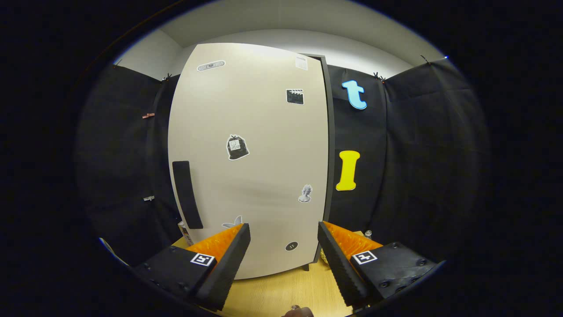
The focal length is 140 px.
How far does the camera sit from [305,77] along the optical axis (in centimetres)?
28.5

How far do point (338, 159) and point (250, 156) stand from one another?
0.725 meters

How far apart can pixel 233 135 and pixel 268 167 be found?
98mm

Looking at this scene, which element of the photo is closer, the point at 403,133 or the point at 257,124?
the point at 257,124

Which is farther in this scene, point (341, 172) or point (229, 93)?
point (341, 172)

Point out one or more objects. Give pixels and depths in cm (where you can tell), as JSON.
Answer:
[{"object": "tall beige shoe cabinet door", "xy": [250, 158], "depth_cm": 25.8}, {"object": "black vertical handle", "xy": [187, 194]}, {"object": "light wooden floor", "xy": [281, 293]}]

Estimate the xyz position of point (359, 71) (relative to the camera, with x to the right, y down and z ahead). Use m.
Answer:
(0.591, -0.850, 0.794)

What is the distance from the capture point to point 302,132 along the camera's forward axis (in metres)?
0.300

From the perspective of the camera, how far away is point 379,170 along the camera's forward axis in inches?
34.41

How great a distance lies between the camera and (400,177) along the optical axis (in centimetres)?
72.5

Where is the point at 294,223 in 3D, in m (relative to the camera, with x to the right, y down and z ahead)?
(0.024, 0.168, 0.327)

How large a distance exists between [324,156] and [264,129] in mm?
160

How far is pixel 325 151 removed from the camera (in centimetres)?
33.2

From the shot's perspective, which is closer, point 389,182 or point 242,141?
point 242,141

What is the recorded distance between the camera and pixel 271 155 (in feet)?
0.905

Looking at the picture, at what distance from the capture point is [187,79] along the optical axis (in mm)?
172

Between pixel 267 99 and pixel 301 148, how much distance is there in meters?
0.138

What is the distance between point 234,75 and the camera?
0.218m
